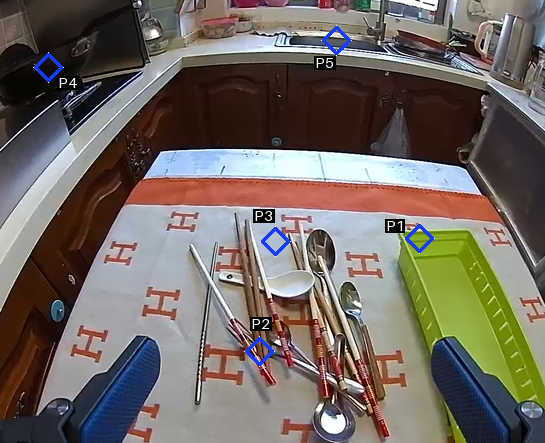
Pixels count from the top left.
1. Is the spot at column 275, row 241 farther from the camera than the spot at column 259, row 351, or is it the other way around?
The spot at column 275, row 241.
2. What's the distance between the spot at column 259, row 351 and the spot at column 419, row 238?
25.2 centimeters.
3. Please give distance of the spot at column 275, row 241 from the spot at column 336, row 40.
107.1 centimeters.
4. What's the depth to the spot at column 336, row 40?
114.9 centimeters.
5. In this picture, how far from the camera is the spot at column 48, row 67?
54.6 centimeters.
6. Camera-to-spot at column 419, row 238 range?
39.8 centimeters.
